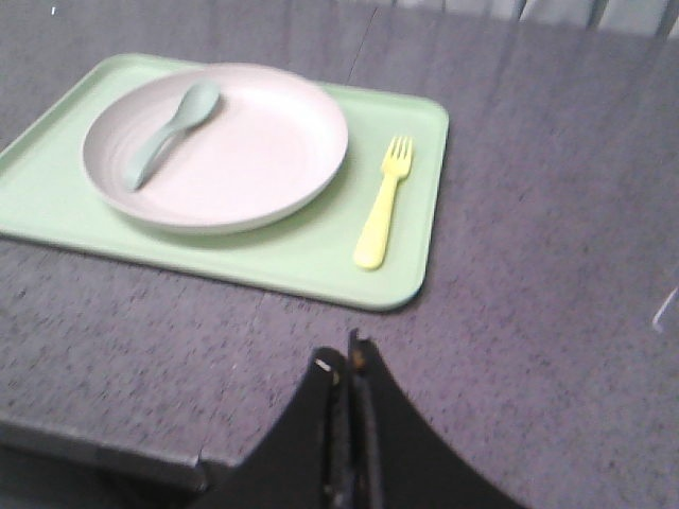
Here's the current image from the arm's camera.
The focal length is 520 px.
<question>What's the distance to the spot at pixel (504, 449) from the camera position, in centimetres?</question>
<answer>30.3 centimetres</answer>
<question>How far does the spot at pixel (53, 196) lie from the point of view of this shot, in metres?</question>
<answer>0.437 metres</answer>
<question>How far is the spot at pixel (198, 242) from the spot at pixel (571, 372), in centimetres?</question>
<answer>28.0 centimetres</answer>
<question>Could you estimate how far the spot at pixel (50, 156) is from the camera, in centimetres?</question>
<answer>47.5 centimetres</answer>
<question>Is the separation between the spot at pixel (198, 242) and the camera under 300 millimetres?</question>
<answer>No</answer>
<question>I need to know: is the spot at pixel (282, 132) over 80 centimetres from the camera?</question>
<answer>No</answer>
